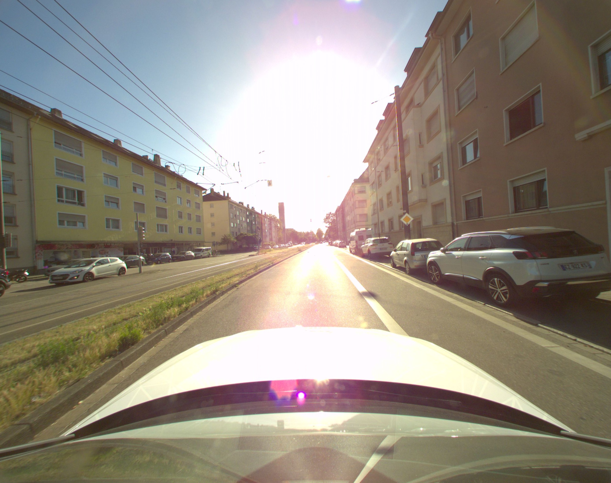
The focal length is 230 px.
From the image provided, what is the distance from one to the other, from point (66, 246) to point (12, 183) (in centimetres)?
665

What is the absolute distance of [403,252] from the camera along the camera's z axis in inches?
410

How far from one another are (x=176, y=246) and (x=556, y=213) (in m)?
47.5

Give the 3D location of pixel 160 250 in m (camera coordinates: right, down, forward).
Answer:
(-27.12, 1.77, 41.58)

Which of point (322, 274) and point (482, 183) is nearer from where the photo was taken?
point (322, 274)

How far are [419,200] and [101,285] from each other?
2009 centimetres

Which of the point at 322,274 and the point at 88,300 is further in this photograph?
the point at 322,274

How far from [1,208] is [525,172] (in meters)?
32.4

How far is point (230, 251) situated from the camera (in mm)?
63354

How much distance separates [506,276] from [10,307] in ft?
44.2

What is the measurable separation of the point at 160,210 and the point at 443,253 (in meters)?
43.4

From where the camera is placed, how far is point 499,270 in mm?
4900

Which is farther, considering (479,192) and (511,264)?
(479,192)

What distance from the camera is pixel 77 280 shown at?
13508 millimetres

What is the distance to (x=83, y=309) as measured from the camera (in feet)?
20.0

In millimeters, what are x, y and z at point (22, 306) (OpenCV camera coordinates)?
(-8934, 2021, 7115)

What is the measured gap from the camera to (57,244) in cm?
2302

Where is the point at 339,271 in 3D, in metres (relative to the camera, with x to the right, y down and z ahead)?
(1.50, 1.56, 11.45)

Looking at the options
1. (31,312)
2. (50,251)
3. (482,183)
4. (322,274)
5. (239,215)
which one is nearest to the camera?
(31,312)

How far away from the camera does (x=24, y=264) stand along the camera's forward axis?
20.5 meters

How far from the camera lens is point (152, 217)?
36.4 meters

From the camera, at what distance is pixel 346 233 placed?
72.3 m

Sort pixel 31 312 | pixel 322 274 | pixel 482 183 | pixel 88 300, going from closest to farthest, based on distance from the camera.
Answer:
pixel 31 312, pixel 88 300, pixel 322 274, pixel 482 183
